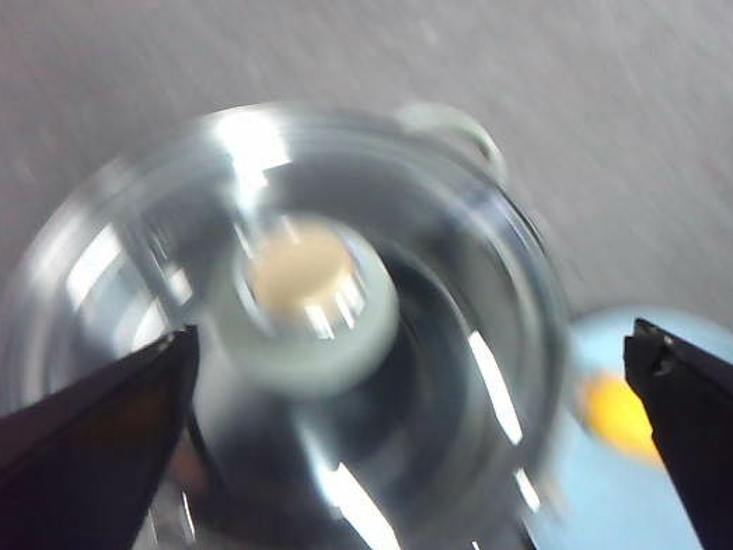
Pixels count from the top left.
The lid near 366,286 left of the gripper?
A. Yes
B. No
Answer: A
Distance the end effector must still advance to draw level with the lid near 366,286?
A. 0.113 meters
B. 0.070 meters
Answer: A
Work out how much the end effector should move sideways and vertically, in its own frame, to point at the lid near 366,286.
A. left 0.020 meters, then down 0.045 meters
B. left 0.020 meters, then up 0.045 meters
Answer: A
